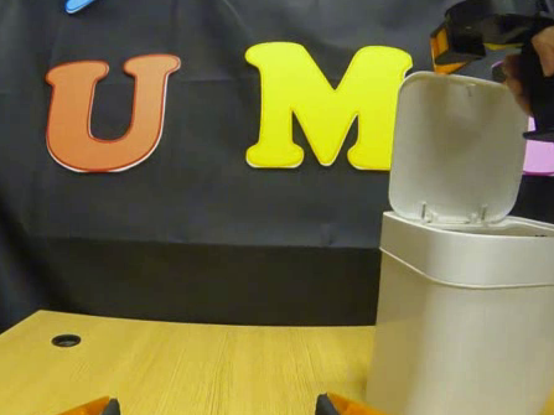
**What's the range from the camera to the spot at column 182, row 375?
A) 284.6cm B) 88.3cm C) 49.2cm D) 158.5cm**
C

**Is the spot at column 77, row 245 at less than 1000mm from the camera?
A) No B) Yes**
B

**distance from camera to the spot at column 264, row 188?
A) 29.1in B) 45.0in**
A

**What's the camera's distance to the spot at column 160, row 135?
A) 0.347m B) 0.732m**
B

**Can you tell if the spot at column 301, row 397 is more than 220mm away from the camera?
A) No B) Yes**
B

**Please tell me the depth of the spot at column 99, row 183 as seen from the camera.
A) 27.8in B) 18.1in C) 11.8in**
A

